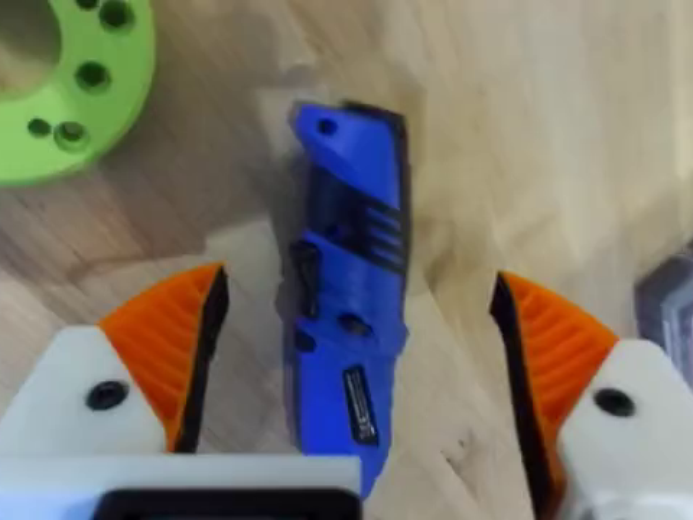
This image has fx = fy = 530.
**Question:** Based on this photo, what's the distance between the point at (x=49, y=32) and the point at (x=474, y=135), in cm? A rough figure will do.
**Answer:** 18

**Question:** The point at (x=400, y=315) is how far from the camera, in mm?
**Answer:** 227

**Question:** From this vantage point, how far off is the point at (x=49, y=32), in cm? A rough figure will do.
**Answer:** 16

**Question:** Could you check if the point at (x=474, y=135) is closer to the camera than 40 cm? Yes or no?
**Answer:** yes

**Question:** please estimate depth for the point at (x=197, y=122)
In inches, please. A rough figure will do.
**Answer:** 8

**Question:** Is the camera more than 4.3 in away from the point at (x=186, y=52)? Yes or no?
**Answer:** yes

